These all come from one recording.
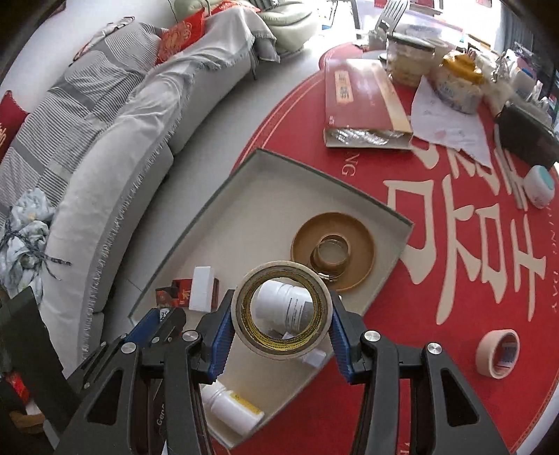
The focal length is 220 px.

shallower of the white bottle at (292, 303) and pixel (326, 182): the white bottle at (292, 303)
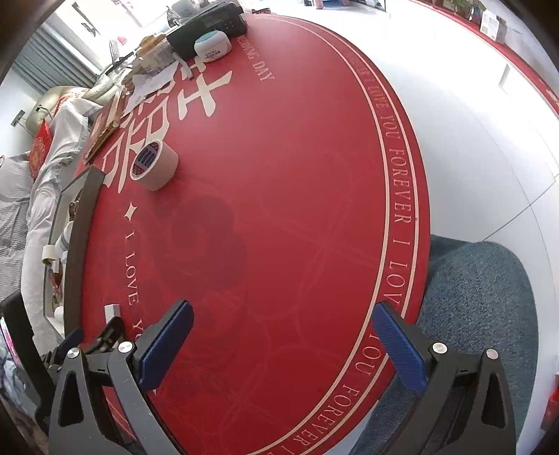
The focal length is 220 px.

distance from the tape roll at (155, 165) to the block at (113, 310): 0.163 m
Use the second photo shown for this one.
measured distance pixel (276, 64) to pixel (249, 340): 0.316 m
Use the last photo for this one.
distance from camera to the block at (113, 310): 0.172 m
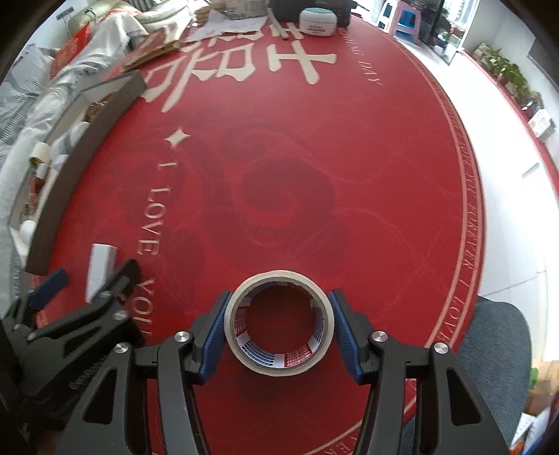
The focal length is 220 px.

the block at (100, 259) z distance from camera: 0.120 m
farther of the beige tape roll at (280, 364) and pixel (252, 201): pixel (252, 201)
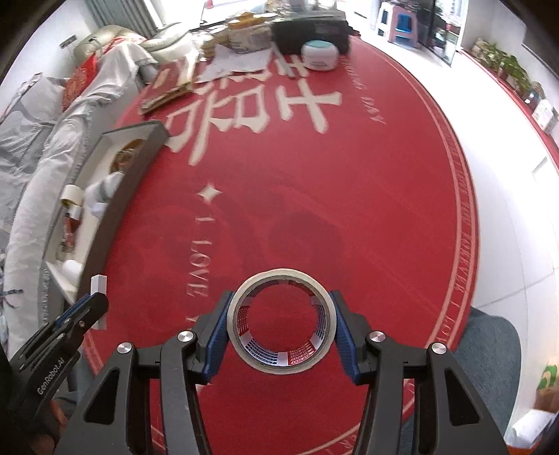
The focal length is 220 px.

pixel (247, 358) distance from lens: 0.085 m
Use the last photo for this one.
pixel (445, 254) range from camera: 0.165 m
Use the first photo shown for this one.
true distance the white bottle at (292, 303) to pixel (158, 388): 0.120 m
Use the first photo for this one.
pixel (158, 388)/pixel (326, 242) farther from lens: pixel (326, 242)
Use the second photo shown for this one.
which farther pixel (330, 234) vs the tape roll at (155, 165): the tape roll at (155, 165)
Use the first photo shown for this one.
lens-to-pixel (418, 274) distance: 0.187 m
